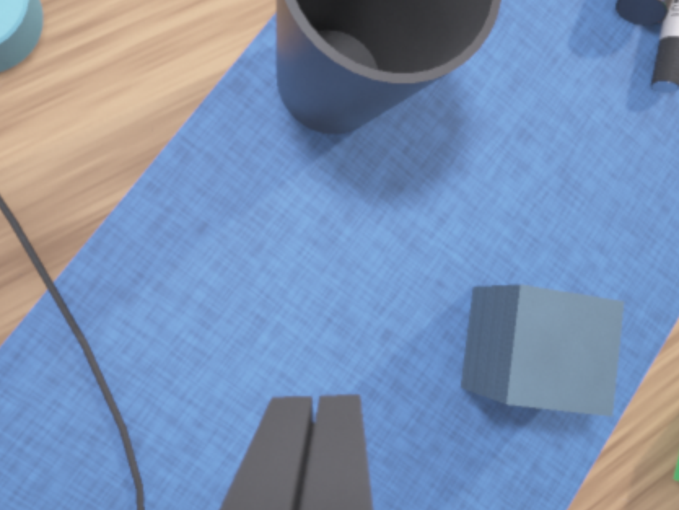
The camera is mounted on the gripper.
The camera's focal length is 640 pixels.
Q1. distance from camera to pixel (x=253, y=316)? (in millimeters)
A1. 284

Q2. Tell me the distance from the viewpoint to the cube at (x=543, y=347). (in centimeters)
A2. 25.8

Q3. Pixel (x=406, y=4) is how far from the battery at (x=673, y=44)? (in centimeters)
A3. 16.0

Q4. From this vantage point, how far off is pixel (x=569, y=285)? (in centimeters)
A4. 31.6

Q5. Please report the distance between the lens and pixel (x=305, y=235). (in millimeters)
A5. 291

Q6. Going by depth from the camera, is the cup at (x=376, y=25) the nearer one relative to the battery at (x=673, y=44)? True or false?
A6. True.

